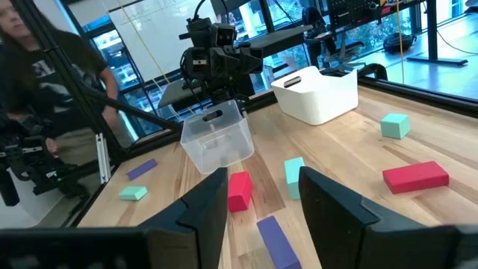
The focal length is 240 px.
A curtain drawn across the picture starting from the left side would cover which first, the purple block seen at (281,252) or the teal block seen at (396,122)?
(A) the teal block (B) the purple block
(B) the purple block
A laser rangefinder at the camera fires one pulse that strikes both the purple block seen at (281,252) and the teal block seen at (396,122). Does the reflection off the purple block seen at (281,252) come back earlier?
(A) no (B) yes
(B) yes
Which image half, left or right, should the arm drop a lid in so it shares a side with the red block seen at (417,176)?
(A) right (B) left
(A) right
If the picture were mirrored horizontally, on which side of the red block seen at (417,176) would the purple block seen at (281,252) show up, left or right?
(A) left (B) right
(B) right
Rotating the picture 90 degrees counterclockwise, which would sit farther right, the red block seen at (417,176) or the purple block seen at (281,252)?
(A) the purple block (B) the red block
(A) the purple block
